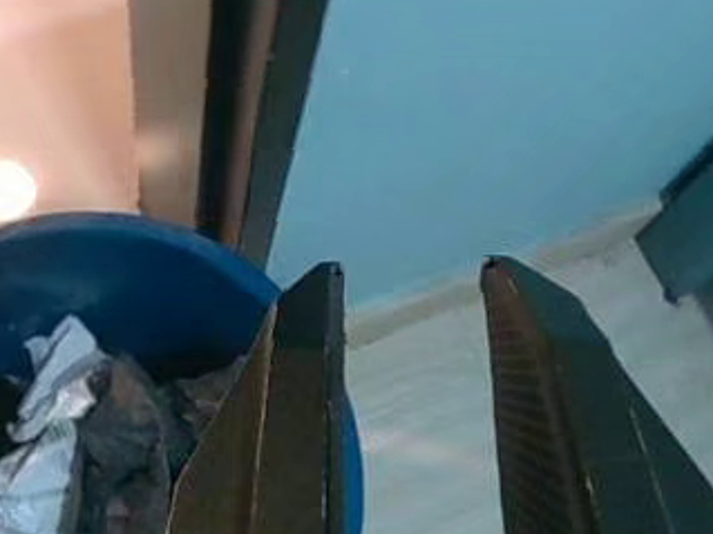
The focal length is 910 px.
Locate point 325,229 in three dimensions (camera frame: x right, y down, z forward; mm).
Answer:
(-20, -24, 575)

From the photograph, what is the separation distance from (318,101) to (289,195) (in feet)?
0.313

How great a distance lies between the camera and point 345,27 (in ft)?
1.227

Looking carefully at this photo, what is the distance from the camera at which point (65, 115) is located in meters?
0.864

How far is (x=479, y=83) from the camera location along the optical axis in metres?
0.477

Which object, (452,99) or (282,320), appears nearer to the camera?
(282,320)

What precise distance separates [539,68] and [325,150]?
0.126 m

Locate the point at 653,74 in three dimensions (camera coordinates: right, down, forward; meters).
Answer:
(0.187, -0.121, 0.570)

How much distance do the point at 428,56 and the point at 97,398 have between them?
291 millimetres

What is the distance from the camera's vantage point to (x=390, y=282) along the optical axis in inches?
29.49

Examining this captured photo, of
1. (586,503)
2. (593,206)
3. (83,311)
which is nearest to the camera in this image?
(586,503)

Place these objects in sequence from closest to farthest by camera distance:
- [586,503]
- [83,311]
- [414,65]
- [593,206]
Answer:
1. [586,503]
2. [414,65]
3. [83,311]
4. [593,206]

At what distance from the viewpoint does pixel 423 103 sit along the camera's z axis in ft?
1.550

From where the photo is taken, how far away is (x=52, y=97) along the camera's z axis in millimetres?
868

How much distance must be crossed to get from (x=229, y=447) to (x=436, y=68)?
1.258 ft

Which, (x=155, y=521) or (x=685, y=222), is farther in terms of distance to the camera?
(x=685, y=222)

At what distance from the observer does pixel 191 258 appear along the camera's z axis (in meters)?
0.524

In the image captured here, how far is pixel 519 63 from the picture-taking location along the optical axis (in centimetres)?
47.8

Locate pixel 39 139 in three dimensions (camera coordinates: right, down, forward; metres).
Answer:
(-0.303, -0.121, 0.851)

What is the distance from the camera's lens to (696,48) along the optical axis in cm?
55.7

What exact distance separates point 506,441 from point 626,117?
56.7 centimetres

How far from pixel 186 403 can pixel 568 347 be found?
1.618ft

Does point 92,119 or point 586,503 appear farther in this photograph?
point 92,119
